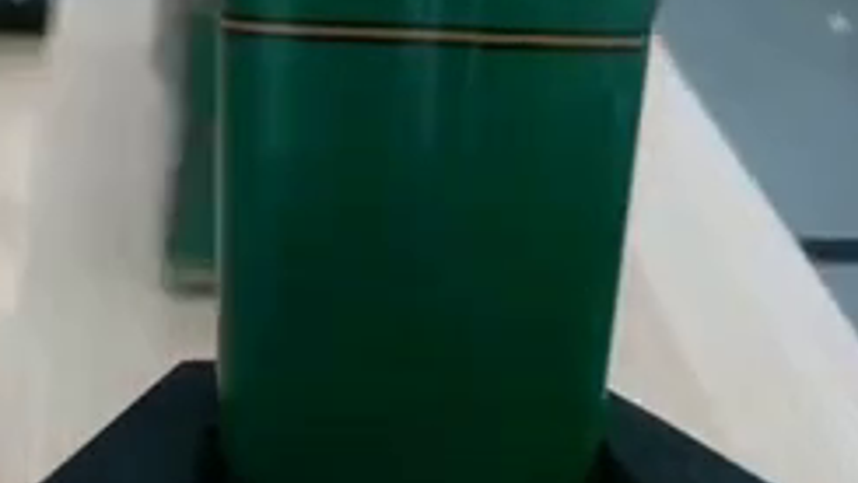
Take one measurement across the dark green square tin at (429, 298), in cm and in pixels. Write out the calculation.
Physical size ≈ 2.8 cm
Edge pixels: (222, 297), (614, 299)
Size in the image = √((614 - 222)² + (299 - 297)²) = 392 px
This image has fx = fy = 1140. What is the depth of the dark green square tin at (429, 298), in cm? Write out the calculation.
Distance = focal length × physical size / size in the image = 1140 × 2.8 / 392 = 8.1 cm
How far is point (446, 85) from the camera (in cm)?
7.7
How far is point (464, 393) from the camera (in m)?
0.082
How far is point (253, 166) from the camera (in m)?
0.080
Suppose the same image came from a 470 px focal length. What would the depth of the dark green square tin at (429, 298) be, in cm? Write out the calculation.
Distance = focal length × physical size / size in the image = 470 × 2.8 / 392 = 3.4 cm
